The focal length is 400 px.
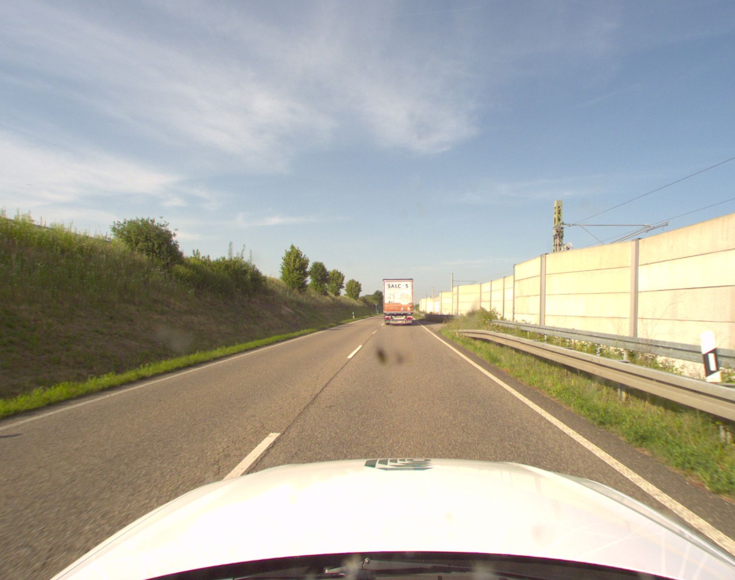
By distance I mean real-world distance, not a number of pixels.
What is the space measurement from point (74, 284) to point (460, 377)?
48.1 feet

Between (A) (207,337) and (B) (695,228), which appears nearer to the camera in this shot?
(B) (695,228)

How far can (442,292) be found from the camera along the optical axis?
69839 mm

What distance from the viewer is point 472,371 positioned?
949 centimetres

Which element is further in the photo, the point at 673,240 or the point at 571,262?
the point at 571,262

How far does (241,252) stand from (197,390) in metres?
26.3

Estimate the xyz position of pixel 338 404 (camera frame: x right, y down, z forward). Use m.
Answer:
(-0.45, 1.82, 6.47)

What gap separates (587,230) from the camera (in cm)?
2227

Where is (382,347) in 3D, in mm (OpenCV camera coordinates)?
(618, 2222, 15549)

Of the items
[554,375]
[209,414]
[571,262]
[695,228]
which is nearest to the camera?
[209,414]

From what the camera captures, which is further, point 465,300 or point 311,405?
point 465,300

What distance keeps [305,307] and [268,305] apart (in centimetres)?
1282

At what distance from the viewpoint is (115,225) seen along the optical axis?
23.9m

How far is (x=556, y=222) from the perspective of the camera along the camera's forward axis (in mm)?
22401

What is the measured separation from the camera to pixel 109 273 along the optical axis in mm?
18327

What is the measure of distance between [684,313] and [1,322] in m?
19.6

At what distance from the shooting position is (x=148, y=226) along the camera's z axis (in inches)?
959

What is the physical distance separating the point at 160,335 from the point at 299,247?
129ft

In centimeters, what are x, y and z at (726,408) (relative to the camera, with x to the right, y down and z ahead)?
(347, 113, 365)

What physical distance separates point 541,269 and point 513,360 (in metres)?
11.3

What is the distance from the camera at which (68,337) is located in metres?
12.0

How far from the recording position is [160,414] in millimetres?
6040

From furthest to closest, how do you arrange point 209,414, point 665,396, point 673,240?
point 673,240
point 209,414
point 665,396
